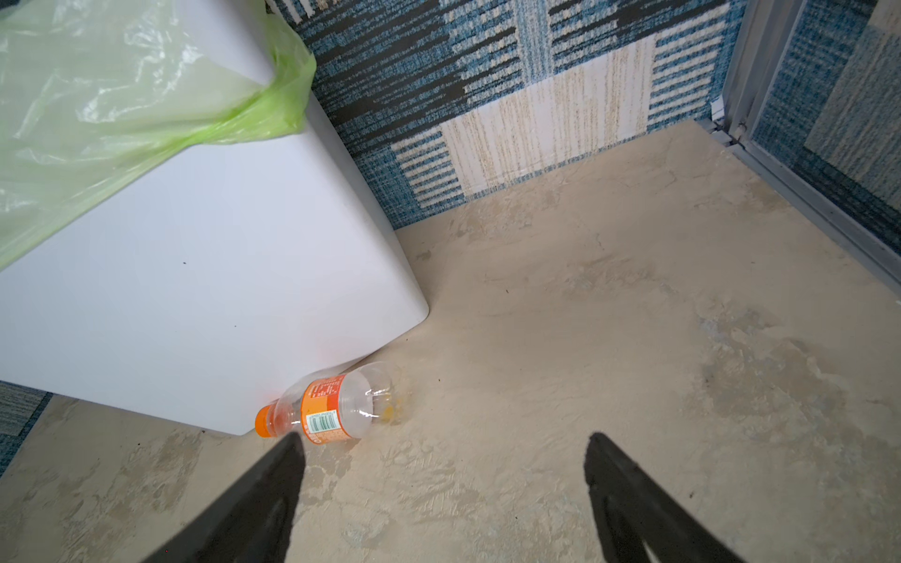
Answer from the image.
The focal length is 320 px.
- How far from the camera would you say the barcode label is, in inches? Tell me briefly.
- 11.1 in, roughly.
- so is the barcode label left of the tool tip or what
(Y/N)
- Y
